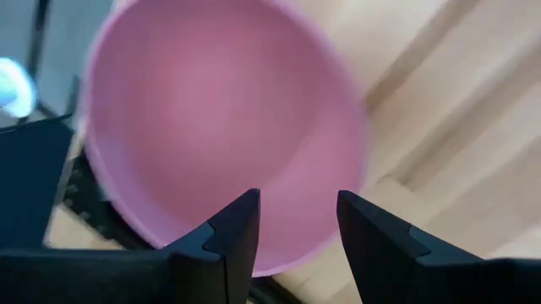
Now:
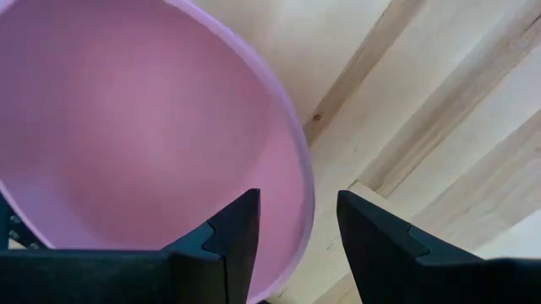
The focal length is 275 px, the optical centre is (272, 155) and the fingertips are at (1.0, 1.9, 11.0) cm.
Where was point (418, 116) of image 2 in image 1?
[443, 126]
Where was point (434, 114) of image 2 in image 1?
[456, 126]
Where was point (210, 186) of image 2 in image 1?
[251, 172]
